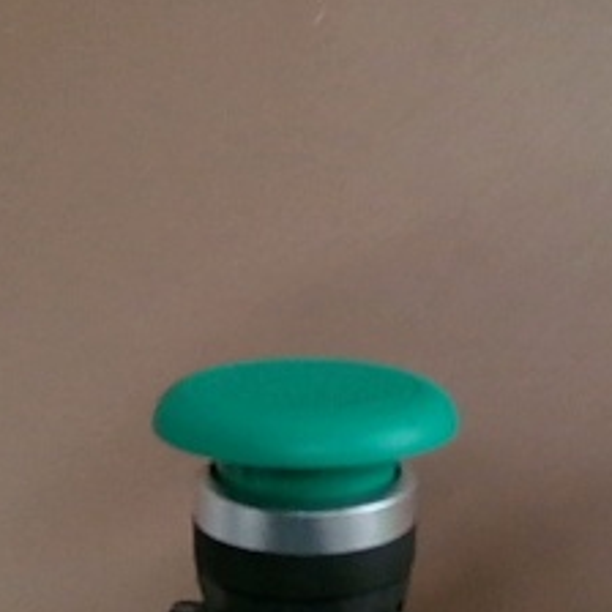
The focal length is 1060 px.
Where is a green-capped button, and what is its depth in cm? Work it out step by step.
Position in the image: (304, 435)
Edge pixels: (159, 434), (452, 434)
Size in pixels = 452 − 159 = 293 px
Actual size ≈ 3.7 cm
Distance = focal length × actual size ÷ size in pixels = 1060 × 3.7 ÷ 293 = 13.4 cm
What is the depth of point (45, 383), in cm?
38.4
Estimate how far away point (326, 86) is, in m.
0.360
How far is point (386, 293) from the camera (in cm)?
36.5
